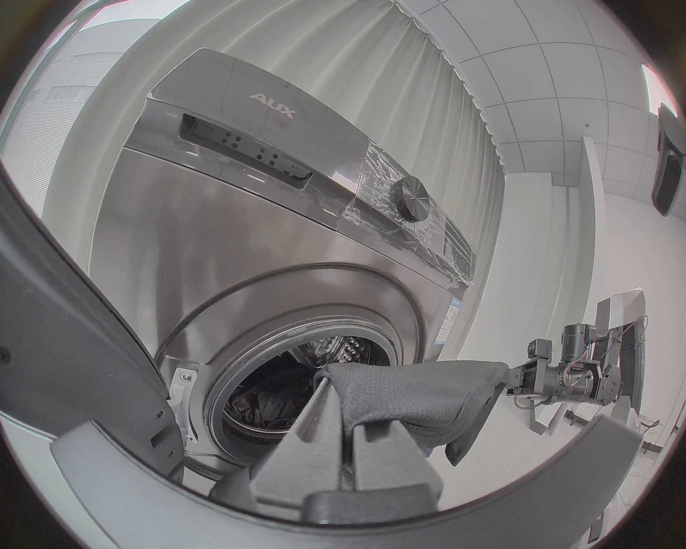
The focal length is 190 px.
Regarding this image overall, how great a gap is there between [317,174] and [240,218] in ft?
0.25

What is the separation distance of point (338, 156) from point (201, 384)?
27.2cm

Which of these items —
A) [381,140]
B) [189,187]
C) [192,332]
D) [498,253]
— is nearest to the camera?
[189,187]

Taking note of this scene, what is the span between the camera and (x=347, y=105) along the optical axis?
2.086ft

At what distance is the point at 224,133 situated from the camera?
10.7 centimetres

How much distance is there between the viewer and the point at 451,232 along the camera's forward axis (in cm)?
30.3

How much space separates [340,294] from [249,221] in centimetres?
12.6

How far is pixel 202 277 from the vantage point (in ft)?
0.43

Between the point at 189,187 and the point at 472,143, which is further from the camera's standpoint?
the point at 472,143

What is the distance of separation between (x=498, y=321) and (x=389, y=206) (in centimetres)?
250.0

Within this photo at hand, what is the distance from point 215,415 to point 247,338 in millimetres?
114

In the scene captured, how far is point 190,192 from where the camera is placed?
0.11 metres

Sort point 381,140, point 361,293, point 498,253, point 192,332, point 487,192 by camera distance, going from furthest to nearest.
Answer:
1. point 498,253
2. point 487,192
3. point 381,140
4. point 361,293
5. point 192,332

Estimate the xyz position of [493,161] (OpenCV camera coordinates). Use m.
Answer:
(1.836, -1.380, 1.632)

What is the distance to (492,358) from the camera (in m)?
1.72

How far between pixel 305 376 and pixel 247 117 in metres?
0.63

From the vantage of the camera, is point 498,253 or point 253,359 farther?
point 498,253

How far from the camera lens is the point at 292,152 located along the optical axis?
0.13 meters

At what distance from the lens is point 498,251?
1.94m

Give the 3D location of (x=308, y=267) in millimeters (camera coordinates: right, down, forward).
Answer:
(-34, -7, 183)

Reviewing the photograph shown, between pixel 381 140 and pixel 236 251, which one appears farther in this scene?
pixel 381 140

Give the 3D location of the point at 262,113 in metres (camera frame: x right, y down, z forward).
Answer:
(-0.067, -0.133, 0.116)

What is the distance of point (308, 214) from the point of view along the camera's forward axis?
16.4 centimetres
